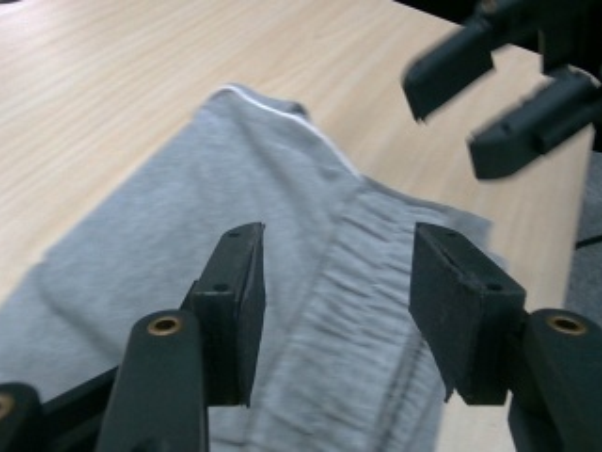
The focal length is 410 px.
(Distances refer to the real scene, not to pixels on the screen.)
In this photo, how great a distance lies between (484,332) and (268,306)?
0.15 m

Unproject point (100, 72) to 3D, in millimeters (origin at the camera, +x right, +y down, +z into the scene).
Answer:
(-157, -120, 321)

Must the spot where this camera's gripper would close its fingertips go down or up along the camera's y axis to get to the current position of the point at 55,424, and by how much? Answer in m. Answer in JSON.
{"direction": "down", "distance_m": 0.022}

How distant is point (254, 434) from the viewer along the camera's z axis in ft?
0.59

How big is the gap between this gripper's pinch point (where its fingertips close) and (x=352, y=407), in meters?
0.11

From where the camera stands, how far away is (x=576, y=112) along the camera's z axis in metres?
0.13

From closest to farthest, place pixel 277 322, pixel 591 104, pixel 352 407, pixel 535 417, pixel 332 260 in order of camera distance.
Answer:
pixel 535 417, pixel 591 104, pixel 352 407, pixel 277 322, pixel 332 260

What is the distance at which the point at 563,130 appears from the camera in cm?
13.3

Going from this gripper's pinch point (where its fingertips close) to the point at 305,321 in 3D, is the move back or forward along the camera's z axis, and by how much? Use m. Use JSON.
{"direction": "forward", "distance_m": 0.099}

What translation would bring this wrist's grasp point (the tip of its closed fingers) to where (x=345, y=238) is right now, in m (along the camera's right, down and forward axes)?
(0.016, 0.000, 0.134)

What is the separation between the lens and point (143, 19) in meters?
0.37

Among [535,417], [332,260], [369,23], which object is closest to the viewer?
[535,417]

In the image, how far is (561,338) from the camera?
0.06m

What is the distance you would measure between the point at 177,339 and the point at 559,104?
0.422ft

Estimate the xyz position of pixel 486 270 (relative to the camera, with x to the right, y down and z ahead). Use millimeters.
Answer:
(35, 8, 77)

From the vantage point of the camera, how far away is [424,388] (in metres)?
0.20

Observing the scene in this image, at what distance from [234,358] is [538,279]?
232 mm

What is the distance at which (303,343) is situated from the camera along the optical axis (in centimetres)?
20.6

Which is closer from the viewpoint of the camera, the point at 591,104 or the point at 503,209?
the point at 591,104

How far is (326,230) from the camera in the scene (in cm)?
24.9

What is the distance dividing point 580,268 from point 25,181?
1.17 metres

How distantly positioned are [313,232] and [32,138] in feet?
0.64

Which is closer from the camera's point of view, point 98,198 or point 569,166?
point 98,198

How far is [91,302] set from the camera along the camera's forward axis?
180 millimetres

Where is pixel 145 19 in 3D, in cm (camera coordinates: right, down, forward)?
(-14.2, -18.9, 37.4)

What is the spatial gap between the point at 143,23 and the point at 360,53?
199 millimetres

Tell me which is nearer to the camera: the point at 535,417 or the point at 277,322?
the point at 535,417
